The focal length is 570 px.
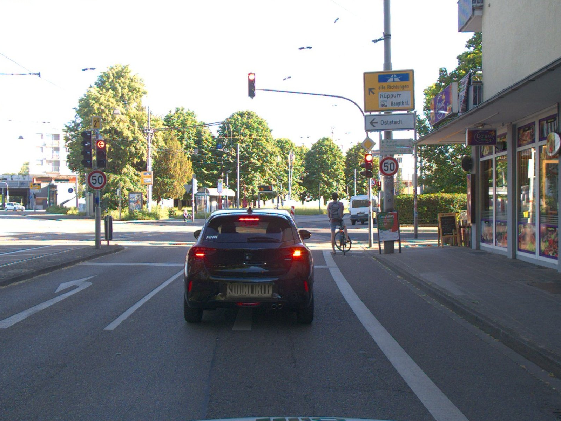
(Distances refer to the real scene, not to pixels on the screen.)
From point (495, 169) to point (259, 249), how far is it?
10.5m

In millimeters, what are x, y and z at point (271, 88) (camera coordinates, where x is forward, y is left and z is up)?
(20833, 325, 4266)

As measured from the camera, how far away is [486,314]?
752 cm

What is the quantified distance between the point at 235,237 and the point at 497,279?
18.5 ft

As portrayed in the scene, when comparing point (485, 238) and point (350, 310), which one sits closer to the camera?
point (350, 310)

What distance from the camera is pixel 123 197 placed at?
58902mm

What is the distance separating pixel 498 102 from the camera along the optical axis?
36.3 ft

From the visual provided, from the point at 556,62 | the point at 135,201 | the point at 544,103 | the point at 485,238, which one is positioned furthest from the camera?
the point at 135,201

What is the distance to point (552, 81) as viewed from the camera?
921 cm

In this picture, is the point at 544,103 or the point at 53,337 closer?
the point at 53,337

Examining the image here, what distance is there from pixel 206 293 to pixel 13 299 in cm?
398

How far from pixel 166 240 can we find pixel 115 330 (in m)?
16.6

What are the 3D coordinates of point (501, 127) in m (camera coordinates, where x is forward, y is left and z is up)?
(14.70, -5.72, 2.04)

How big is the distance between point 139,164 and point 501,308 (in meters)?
60.9

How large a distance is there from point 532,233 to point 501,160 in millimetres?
4607

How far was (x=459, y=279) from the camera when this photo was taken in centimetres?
1049

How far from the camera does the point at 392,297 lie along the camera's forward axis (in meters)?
9.49

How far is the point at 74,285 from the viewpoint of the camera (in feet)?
34.5

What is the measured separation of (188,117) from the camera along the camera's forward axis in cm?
7610

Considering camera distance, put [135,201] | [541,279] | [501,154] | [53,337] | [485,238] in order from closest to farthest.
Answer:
[53,337]
[541,279]
[501,154]
[485,238]
[135,201]

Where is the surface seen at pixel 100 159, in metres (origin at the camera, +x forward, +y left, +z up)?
(61.07, 19.51, 5.28)

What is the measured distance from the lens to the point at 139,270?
12.9m

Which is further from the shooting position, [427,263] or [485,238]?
[485,238]
